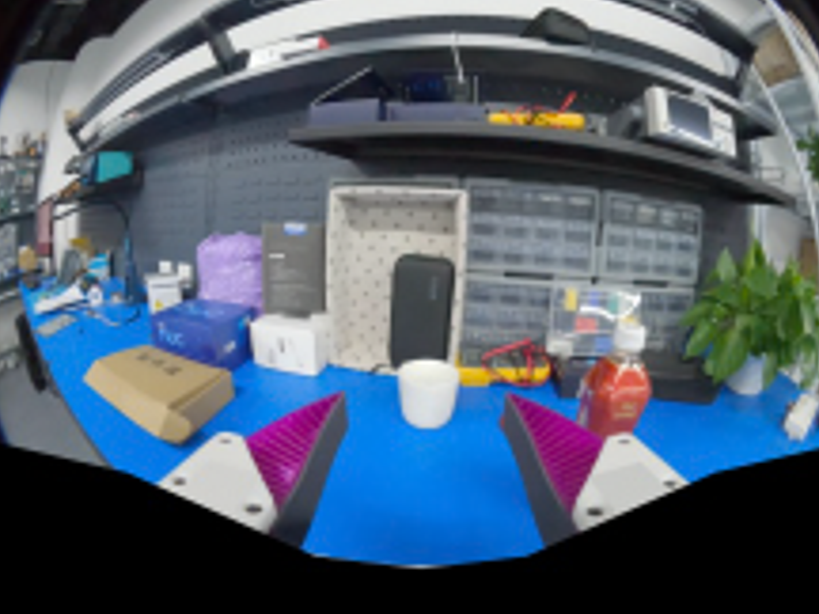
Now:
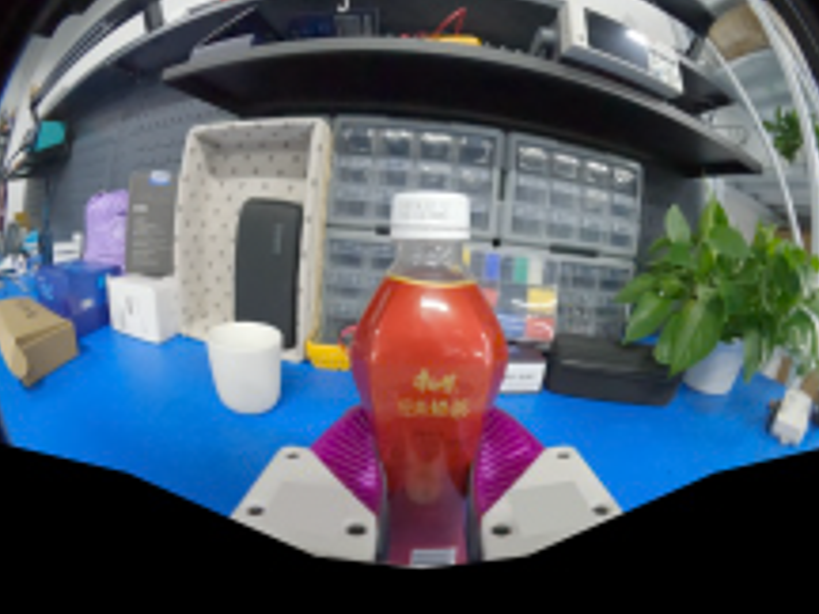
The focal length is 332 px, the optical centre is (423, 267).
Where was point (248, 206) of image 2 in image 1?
[403, 261]
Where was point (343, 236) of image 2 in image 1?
[477, 279]
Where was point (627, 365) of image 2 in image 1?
[685, 374]
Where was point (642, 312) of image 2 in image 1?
[697, 335]
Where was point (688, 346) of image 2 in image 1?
[726, 362]
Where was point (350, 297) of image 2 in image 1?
[482, 327]
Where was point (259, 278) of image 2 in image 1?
[416, 320]
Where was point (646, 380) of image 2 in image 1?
[698, 386]
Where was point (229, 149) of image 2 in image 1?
[366, 204]
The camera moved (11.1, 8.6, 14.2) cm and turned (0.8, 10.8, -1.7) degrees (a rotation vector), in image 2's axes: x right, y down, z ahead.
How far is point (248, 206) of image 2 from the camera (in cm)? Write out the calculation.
In image 1: (403, 261)
Lens distortion: too large to triangulate
Depth by eye ~ 42.9 cm
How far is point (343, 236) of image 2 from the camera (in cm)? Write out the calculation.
In image 1: (477, 279)
Lens distortion: small
Without the rotation = (477, 279) rotated by (-0.8, -10.8, 1.7) degrees = (414, 284)
Parallax in x = 414 - 343 = 71 px
Pixels from centre = 414 - 423 = -9 px
Depth = (focal length * move right - pixels from centre * move ahead) / parallax = (332 * 11.1 - (-9) * 14.2) / 71 = (3685.2 - (-127.8)) / 71 = 3813 / 71 = 53.7 cm
